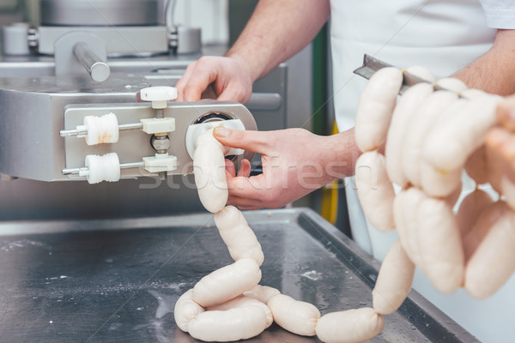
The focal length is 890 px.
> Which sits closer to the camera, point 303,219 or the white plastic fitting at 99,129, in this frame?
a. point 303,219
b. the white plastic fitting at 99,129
b
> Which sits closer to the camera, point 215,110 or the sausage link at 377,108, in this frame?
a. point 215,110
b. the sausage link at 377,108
b
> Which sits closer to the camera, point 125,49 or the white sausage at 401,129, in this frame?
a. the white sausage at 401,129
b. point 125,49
a
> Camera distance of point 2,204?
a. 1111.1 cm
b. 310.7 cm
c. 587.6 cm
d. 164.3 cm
d
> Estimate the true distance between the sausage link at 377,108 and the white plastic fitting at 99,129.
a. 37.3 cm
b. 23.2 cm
a
